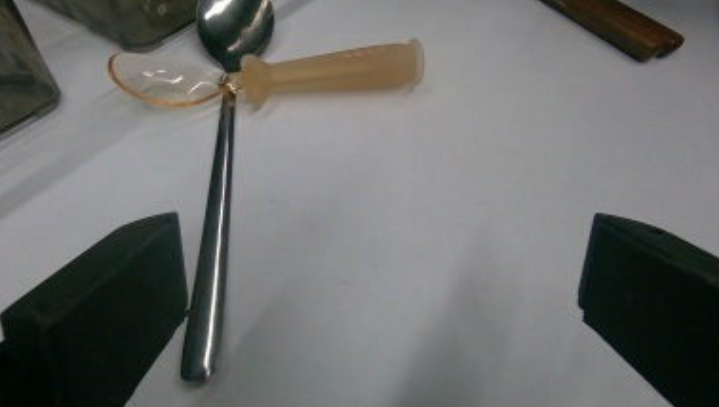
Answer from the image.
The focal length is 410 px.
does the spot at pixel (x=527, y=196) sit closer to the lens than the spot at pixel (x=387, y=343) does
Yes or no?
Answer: no
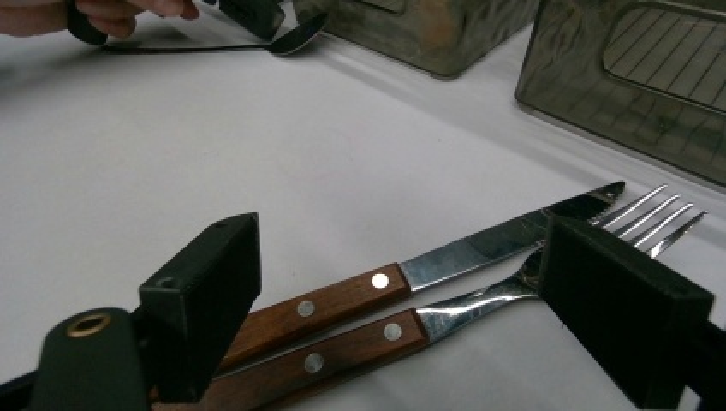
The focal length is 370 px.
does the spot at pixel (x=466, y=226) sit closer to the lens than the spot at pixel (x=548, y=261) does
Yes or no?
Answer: no
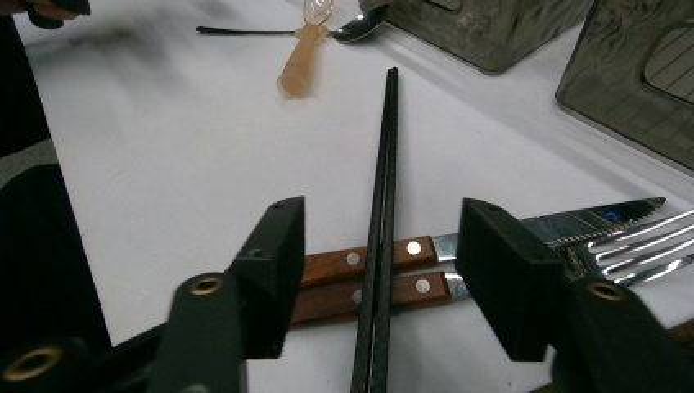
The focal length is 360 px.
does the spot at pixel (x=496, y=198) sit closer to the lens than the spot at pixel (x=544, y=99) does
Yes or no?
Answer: yes
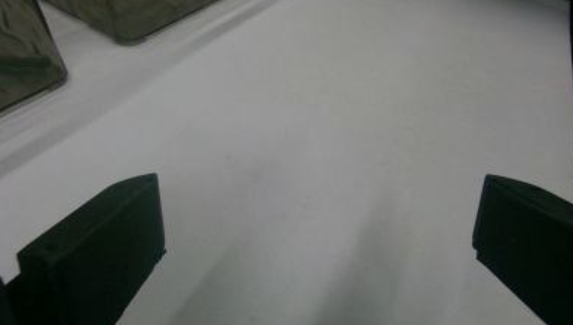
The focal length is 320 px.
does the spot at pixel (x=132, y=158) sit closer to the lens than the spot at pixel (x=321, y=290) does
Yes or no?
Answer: no
